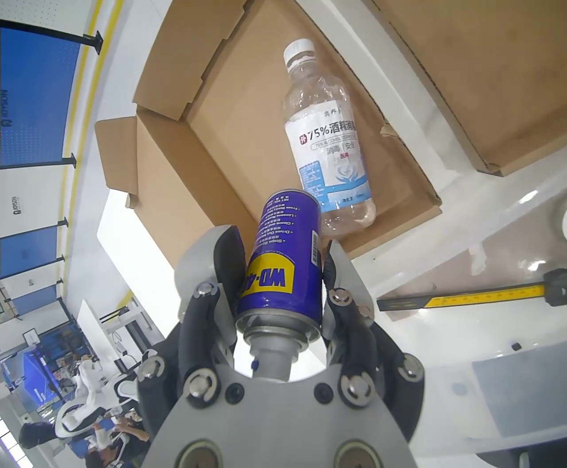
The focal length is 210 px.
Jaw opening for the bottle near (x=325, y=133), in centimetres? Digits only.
6.1
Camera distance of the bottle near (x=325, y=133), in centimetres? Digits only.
17.8
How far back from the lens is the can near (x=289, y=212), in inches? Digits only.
5.3
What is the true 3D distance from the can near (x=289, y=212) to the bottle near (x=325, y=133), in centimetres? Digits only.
9.2
